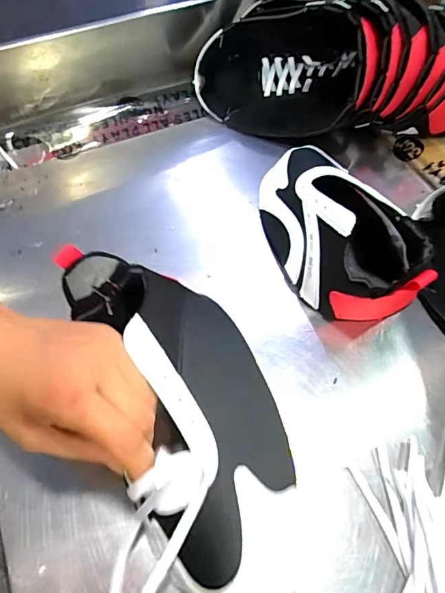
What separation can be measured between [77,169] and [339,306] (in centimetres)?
32.8

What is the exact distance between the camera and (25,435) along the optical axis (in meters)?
0.249

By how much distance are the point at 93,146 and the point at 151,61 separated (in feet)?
0.420

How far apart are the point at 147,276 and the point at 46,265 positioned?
0.175 metres

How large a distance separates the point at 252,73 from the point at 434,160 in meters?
0.237

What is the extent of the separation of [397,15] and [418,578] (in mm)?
473

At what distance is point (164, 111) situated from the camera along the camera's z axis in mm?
535

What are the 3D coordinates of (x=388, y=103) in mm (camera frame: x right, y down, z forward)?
(177, -208, 461)

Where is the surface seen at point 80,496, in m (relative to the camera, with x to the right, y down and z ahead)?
(-0.100, 0.140, 0.318)

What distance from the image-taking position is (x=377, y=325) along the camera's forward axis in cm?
39.5

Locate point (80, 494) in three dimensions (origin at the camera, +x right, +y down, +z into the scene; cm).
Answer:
(-10.1, 13.9, 31.9)

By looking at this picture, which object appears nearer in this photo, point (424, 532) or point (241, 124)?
point (424, 532)

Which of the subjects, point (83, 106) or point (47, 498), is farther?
point (83, 106)

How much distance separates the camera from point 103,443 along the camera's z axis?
0.750 feet

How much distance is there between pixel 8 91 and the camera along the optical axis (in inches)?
18.13

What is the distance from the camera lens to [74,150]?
510 millimetres

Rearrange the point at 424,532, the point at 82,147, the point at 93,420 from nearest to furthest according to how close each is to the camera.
1. the point at 93,420
2. the point at 424,532
3. the point at 82,147

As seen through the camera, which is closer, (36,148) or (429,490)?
(429,490)

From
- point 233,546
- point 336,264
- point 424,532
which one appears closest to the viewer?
point 233,546

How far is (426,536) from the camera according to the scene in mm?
301

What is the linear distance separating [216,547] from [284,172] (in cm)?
34.3

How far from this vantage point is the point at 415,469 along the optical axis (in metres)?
0.328

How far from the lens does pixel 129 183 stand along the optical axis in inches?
19.26
